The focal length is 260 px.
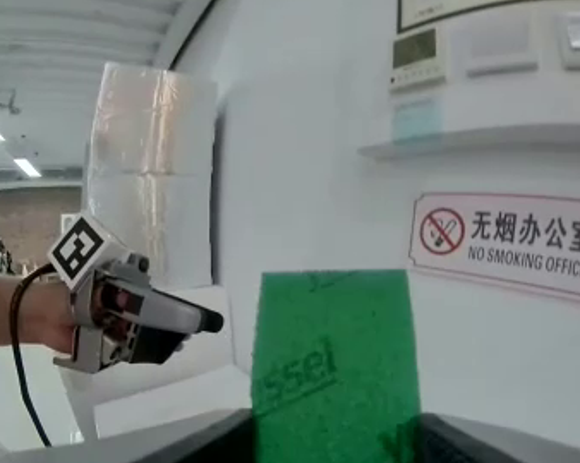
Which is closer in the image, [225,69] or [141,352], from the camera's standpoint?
[141,352]

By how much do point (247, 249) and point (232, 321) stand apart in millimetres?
258

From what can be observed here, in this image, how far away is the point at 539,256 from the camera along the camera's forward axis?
0.217 metres

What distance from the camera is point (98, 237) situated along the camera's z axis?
0.812ft

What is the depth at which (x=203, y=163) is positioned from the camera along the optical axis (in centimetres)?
86.4

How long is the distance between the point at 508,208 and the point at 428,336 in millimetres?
212

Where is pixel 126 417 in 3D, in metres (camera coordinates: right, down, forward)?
(-0.423, 0.426, 0.494)

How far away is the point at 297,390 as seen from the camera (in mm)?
86

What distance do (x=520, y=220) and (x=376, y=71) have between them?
12.12 inches

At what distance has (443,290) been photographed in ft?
1.023

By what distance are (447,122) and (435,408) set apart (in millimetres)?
405

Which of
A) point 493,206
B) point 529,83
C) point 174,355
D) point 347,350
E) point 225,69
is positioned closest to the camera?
point 347,350

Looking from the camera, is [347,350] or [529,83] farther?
[529,83]

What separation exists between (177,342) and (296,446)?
0.228m

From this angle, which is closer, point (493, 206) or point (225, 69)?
point (493, 206)

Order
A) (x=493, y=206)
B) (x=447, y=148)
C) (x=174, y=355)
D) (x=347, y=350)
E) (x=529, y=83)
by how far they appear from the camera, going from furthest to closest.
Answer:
(x=174, y=355) > (x=447, y=148) > (x=493, y=206) > (x=529, y=83) > (x=347, y=350)

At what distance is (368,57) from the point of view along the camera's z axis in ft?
1.289

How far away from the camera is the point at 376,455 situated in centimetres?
6.5

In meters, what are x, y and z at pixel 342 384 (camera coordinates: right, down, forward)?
(0.018, 0.057, 0.083)

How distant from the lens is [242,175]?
780mm

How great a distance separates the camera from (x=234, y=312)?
800 millimetres

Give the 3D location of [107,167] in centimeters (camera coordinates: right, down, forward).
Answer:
(-51.9, -19.6, 69.1)

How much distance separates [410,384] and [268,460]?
6.0cm
